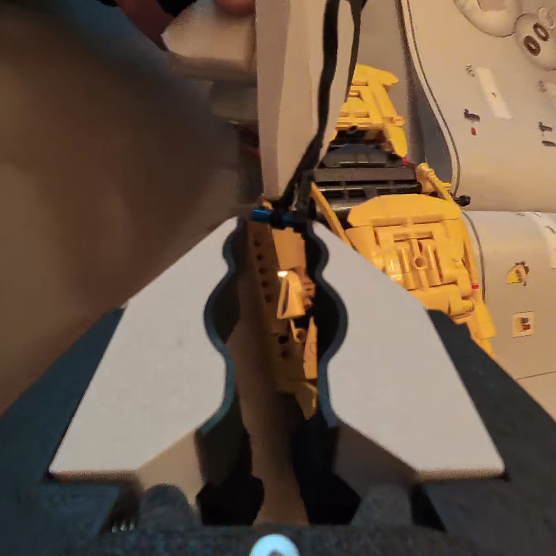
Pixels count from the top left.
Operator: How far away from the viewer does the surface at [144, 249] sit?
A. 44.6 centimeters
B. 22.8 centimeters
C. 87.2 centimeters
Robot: B
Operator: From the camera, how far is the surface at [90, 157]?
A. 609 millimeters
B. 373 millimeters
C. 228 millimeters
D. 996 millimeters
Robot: C
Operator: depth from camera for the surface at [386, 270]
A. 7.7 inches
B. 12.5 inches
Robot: A
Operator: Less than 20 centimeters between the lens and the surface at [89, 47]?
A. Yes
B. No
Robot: B
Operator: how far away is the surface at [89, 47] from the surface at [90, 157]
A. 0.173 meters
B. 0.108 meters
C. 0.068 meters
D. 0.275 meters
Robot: C
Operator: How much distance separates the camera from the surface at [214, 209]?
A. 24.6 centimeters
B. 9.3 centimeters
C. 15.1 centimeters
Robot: A
